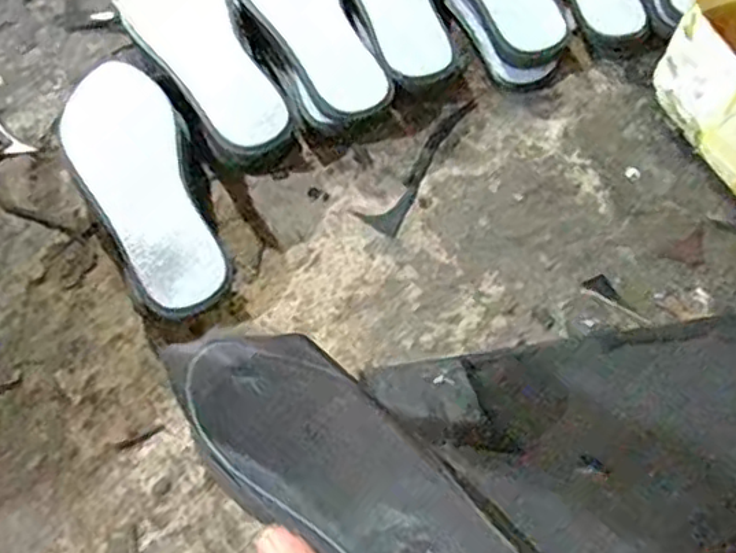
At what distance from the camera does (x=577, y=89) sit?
28.61 inches

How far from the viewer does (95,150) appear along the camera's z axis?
25.40 inches

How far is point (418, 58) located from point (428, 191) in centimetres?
11.9

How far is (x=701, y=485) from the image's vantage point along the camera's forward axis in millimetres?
555

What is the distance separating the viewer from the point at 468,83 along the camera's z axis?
2.395 feet

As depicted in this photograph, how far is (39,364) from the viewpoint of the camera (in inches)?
24.08

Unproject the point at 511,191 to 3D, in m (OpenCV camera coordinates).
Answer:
(0.128, -0.076, 0.687)

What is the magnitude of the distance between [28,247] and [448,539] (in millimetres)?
471

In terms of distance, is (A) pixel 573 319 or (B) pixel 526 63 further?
(B) pixel 526 63

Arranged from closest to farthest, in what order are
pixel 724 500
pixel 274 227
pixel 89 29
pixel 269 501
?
pixel 269 501 < pixel 724 500 < pixel 274 227 < pixel 89 29

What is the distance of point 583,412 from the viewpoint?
1.868 feet

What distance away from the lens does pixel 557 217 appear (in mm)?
672

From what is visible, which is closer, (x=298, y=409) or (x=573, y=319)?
(x=298, y=409)

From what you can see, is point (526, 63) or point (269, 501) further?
point (526, 63)

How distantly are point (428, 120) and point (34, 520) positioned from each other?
451 millimetres

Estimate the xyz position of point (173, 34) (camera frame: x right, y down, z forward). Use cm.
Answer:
(-16.9, -21.1, 68.4)

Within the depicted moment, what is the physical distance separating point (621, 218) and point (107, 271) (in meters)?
0.43

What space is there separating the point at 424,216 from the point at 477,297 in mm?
87

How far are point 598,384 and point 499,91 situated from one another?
0.30m

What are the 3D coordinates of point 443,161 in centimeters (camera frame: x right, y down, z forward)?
(6.9, -10.4, 70.2)

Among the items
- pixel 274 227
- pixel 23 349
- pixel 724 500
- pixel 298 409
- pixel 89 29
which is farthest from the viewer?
pixel 89 29

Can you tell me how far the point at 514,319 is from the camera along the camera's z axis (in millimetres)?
635

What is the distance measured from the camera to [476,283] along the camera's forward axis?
0.65 m
